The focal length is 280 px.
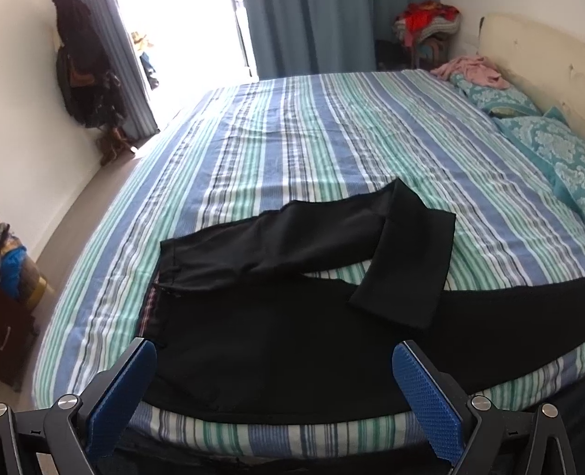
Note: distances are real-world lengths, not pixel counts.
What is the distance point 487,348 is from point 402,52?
2365 millimetres

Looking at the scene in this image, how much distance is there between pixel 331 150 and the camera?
795 mm

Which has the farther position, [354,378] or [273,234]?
[273,234]

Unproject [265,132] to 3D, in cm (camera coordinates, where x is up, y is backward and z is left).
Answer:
(36.1, -93.1, 8.7)

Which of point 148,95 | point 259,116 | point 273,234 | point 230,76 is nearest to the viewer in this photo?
point 273,234

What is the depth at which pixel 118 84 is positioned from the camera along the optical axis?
1818 millimetres

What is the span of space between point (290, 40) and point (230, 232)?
7.010ft

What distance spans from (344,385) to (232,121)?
40.47 inches

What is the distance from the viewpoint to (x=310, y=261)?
0.47 m

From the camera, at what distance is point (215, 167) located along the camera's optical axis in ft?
2.61

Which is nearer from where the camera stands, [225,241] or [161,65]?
[225,241]

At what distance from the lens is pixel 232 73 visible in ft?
8.43

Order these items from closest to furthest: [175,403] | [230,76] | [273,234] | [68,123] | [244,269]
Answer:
[175,403], [244,269], [273,234], [68,123], [230,76]

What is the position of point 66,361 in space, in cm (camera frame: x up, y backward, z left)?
(-23.0, -37.8, 42.9)

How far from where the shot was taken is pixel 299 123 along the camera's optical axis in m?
0.96

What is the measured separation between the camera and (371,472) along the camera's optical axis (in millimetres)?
259

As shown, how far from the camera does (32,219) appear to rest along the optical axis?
1333mm

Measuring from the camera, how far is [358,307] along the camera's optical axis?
39.6cm

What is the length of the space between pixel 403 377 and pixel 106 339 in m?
0.51

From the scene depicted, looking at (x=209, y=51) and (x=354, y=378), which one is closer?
(x=354, y=378)

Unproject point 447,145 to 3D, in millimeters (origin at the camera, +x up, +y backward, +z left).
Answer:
(306, -796, -506)

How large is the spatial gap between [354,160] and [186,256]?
19.71 inches

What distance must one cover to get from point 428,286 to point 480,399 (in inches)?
14.95
